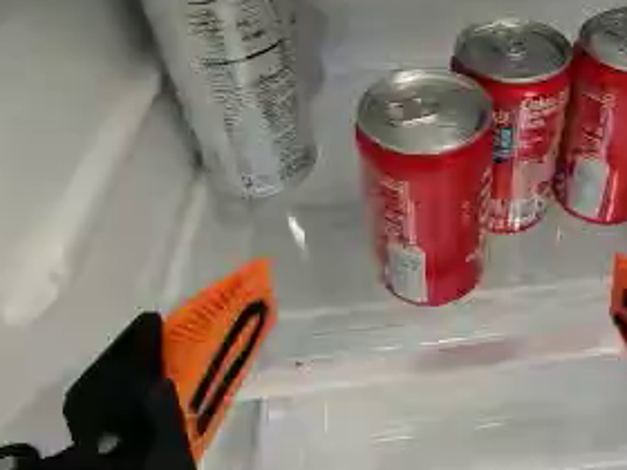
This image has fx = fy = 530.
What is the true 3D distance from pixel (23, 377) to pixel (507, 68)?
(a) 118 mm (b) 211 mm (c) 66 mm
(b)
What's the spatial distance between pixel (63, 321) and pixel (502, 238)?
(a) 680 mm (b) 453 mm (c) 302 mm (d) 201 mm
(d)
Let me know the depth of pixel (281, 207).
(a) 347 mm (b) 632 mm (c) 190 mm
(a)
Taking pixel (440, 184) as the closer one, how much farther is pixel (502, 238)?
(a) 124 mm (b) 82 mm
(b)
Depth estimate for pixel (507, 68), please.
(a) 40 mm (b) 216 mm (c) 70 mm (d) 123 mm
(b)
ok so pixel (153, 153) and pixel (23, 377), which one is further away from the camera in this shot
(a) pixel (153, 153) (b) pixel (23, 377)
(a)
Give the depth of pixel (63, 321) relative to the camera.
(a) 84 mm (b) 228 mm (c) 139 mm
(b)
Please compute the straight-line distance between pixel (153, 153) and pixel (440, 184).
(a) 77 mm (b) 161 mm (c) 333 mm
(b)
